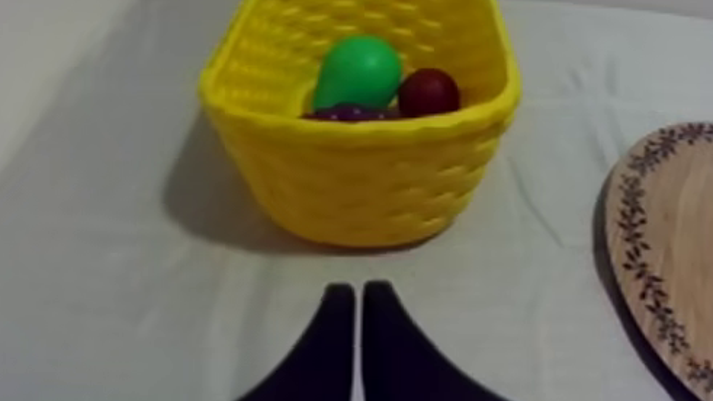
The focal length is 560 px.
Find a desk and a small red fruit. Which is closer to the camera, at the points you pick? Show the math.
Desk: pixel (74, 305), depth ≈ 31.7 cm
Small red fruit: pixel (429, 93), depth ≈ 39.9 cm
Compare the depths: 31.7 < 39.9
Closer to the camera: desk
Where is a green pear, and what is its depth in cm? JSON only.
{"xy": [360, 71], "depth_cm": 41.9}
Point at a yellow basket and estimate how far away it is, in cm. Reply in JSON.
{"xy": [360, 180], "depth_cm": 29.6}
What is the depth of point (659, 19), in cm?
58.9
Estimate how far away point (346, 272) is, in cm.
33.4
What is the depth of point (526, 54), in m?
0.531
